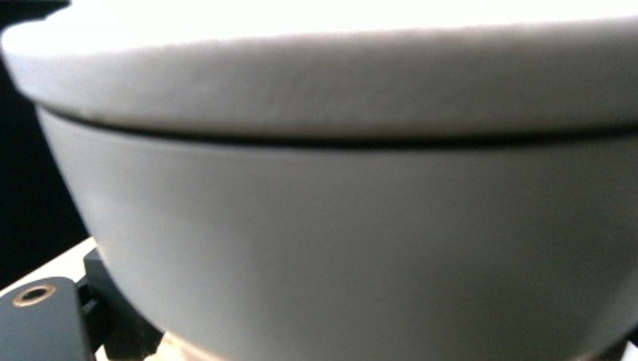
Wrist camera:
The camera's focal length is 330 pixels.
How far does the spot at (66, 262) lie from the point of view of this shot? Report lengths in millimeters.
479 millimeters.
